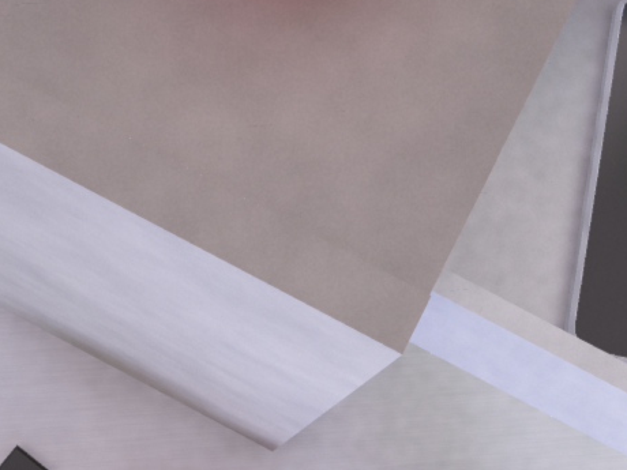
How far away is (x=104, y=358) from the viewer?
0.818 metres

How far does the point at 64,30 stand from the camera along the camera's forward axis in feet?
1.162

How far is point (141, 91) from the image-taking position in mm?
353

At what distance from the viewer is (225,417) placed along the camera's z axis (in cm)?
77.8

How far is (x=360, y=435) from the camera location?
0.847m

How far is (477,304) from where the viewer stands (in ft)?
1.277

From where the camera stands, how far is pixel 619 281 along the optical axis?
471mm

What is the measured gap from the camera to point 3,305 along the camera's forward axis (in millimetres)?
822
